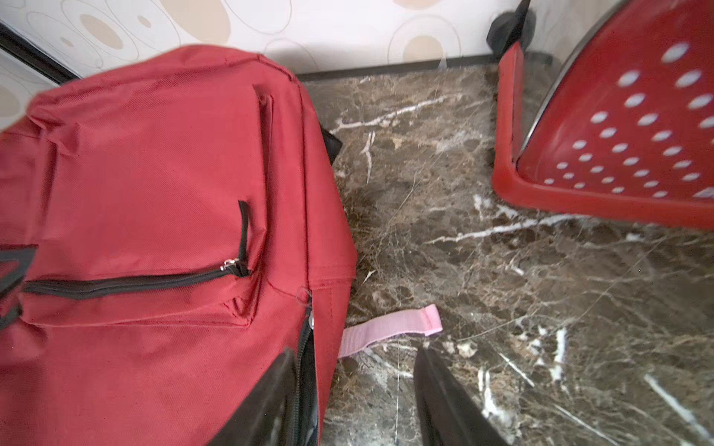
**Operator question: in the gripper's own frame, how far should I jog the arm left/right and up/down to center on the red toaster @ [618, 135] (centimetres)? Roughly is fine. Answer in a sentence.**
Move the gripper 16 centimetres to the right and 6 centimetres up.

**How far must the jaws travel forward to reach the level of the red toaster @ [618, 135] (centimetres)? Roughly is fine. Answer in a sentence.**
Only counting the approach direction, the red toaster @ [618, 135] is forward of the fingertip plane by 9 centimetres.

